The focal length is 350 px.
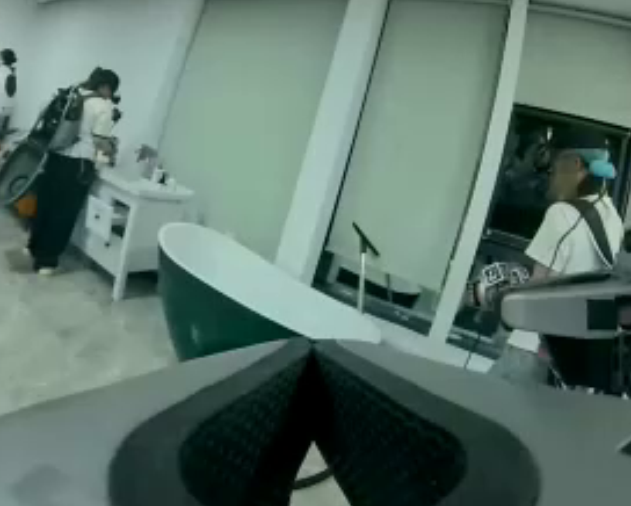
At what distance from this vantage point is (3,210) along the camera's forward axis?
2.733 metres

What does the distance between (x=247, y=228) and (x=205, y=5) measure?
211.4 centimetres

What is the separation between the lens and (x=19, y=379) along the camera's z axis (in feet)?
4.050

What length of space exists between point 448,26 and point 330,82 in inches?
32.99

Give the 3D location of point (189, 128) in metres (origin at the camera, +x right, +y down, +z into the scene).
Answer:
(-1.064, -1.007, 2.684)

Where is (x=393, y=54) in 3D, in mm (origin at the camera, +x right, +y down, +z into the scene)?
(513, -1247, 1970)

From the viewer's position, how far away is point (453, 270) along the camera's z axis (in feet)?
6.192

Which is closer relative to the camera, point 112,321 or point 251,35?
point 112,321

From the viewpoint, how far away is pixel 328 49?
213.4 centimetres

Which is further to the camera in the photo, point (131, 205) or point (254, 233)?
point (254, 233)

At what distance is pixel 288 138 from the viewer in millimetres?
2307

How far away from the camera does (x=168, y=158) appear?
109.90 inches

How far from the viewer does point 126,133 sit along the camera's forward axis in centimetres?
277.2

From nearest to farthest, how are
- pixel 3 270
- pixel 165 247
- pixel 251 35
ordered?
pixel 165 247 < pixel 3 270 < pixel 251 35

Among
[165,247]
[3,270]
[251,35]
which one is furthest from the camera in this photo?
[251,35]

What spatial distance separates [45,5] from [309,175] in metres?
5.497

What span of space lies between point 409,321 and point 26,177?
2.696m

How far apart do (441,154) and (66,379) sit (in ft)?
7.351

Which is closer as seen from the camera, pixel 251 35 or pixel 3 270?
pixel 3 270

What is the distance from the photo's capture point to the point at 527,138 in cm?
172.8

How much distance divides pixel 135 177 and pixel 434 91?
2221mm

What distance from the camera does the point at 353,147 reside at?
84.57 inches

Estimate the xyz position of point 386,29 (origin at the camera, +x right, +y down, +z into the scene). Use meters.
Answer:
(0.483, -1.446, 1.965)
